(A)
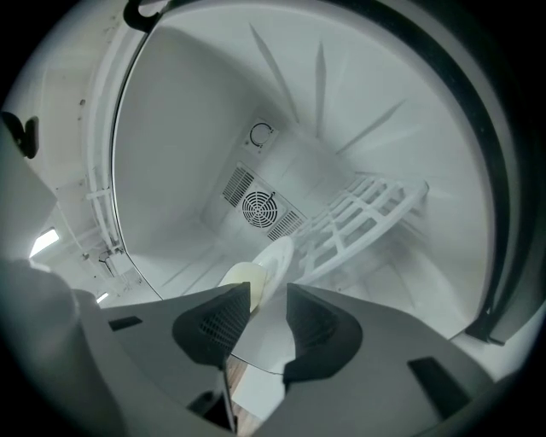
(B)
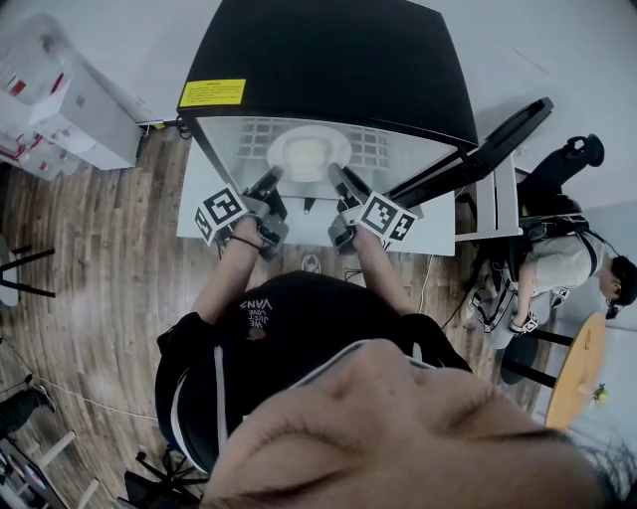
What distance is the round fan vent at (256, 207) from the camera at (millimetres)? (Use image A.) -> roughly 268 mm
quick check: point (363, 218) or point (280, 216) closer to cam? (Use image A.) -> point (363, 218)
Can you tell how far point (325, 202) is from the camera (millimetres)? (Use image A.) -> roughly 228 mm
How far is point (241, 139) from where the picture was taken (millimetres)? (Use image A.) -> roughly 230 mm
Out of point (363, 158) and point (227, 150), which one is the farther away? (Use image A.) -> point (227, 150)
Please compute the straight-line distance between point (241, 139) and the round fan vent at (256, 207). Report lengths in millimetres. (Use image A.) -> roughly 143 mm
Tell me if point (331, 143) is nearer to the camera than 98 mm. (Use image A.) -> no
